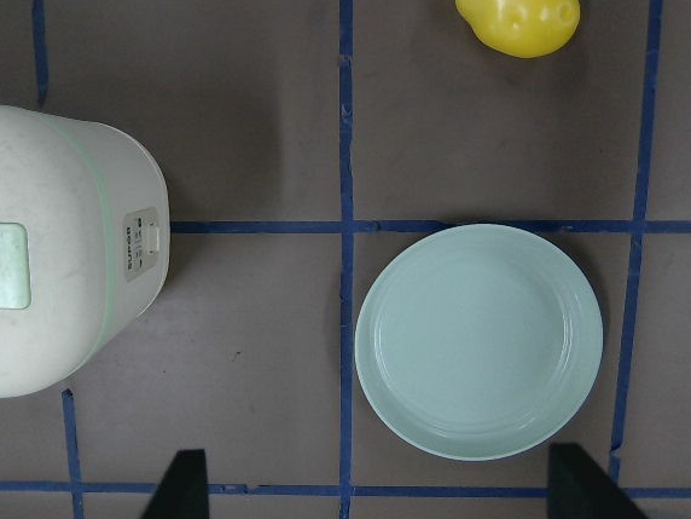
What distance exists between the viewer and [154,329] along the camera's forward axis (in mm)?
476

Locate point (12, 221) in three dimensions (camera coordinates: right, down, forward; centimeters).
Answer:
(-16.5, -1.9, 27.3)

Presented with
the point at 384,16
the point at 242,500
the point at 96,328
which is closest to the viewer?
the point at 96,328

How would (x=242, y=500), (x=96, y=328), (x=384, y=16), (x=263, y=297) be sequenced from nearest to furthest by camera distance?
(x=96, y=328) < (x=384, y=16) < (x=263, y=297) < (x=242, y=500)

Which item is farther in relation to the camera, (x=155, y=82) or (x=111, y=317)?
(x=155, y=82)

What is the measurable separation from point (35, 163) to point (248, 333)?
0.241 m

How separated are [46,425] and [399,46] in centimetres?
44.5

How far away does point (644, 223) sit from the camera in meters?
0.452

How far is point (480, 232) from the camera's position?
1.429 feet

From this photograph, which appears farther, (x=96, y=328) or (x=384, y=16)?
(x=384, y=16)

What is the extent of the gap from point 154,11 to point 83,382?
318 millimetres

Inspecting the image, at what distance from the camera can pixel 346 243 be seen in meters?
0.459

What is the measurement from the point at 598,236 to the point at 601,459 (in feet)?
0.647

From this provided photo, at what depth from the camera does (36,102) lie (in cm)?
44.4

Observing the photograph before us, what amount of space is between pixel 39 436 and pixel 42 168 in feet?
1.079

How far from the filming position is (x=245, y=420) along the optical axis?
0.490 meters

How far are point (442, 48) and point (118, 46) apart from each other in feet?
0.831

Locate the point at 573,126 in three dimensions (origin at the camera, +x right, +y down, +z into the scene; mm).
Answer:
(178, -104, 439)

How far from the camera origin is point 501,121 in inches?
17.28

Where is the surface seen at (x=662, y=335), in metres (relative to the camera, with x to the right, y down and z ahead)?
(0.265, 0.064, 0.470)

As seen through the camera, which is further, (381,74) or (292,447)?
(292,447)

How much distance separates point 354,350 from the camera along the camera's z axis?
44.8 centimetres

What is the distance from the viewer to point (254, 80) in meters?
0.436
